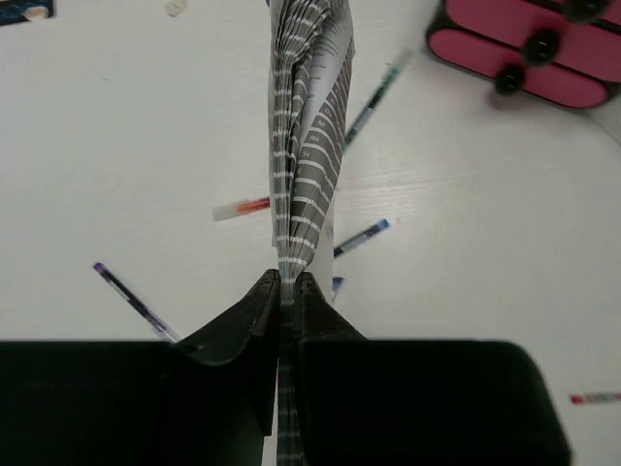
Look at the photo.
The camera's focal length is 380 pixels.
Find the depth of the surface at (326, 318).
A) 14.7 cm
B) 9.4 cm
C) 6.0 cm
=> B)
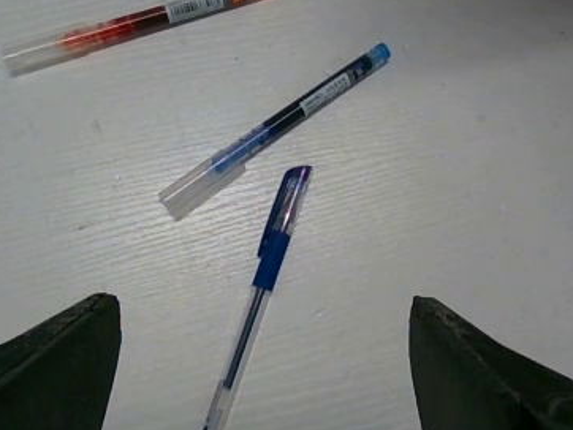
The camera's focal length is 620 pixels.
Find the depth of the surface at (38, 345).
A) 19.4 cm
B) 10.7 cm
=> B)
